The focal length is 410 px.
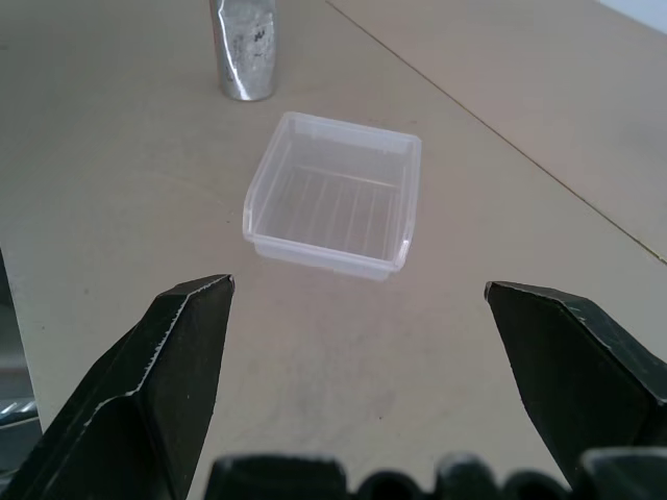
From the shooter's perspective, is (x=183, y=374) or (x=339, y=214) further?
(x=339, y=214)

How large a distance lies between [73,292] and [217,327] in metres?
0.206

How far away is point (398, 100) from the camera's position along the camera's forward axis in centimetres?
40.9

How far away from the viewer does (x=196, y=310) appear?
0.257ft

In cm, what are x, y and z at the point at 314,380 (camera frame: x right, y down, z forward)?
(-0.9, 7.4, 23.4)

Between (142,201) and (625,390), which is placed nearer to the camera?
(625,390)

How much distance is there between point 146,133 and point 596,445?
0.357 m

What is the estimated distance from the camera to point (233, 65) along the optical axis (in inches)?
13.63

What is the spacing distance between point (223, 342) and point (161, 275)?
185 mm

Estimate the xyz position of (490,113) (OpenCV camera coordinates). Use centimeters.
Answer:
(16.1, -13.8, 41.4)

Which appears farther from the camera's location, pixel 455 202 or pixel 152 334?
pixel 455 202

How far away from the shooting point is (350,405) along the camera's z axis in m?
0.228

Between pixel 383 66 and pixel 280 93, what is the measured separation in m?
0.128

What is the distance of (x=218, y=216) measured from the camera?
0.295 m

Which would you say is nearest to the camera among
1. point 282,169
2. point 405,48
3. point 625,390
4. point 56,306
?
point 625,390

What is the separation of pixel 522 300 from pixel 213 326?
0.217ft

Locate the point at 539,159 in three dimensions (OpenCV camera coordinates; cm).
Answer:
(19.1, -8.3, 37.6)

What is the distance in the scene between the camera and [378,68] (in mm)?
442

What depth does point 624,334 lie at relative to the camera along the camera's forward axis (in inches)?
2.67

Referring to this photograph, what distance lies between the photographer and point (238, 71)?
350 millimetres

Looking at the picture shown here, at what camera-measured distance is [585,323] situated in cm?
7.1

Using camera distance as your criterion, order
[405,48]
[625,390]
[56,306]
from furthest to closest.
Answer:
[405,48] → [56,306] → [625,390]

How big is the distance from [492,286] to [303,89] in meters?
0.348
